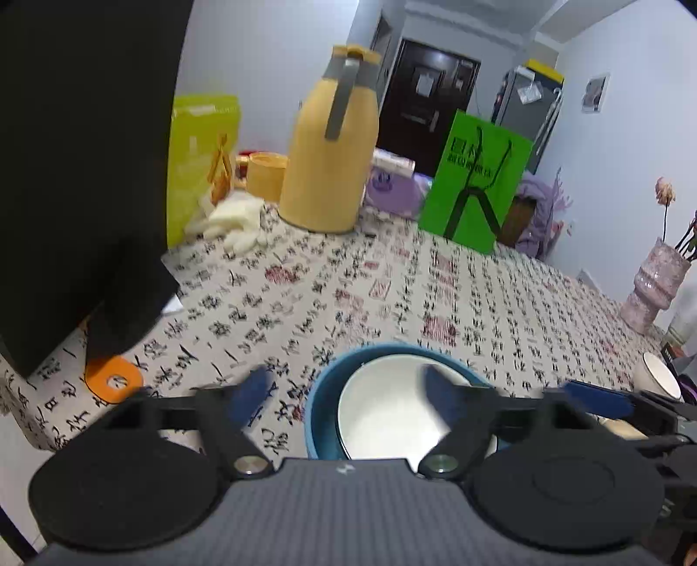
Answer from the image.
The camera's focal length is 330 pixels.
closest to lens, the blue bowl at (321, 405) or the white bowl at (392, 414) = the blue bowl
point (397, 102) depth estimate = 4221 mm
point (318, 58) depth (from camera) = 2302 mm
